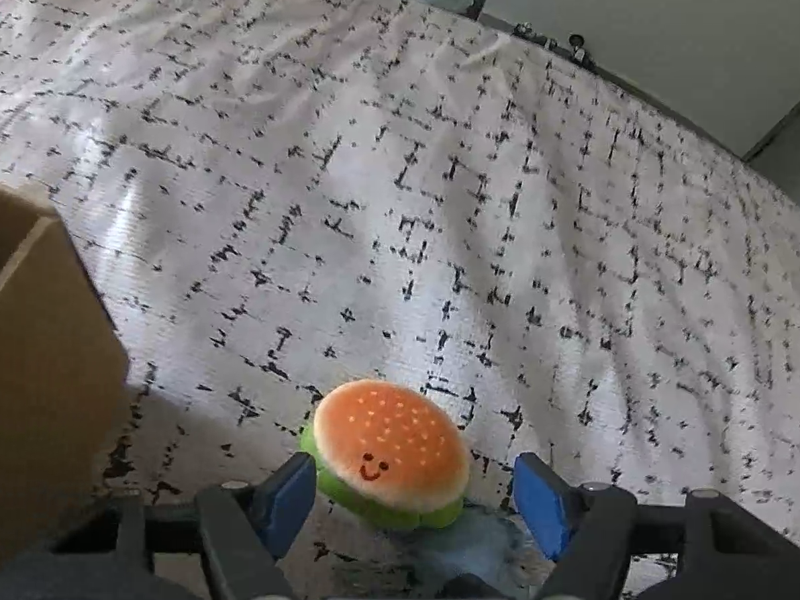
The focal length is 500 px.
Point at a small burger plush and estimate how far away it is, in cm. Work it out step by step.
Pixel: (391, 457)
Edge pixels: (315, 411), (463, 498)
Apparent size = √((463 − 315)² + (498 − 411)²) = 172 px
Actual size ≈ 5.9 cm
Depth = focal length × actual size ÷ apparent size = 500 × 5.9 ÷ 172 = 17.2 cm
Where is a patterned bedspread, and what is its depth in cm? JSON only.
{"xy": [306, 184], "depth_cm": 23.7}
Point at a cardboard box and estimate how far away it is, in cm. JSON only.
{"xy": [22, 405], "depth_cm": 9.5}
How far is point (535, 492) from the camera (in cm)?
12.1
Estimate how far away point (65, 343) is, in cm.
10.9
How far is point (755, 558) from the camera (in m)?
0.062
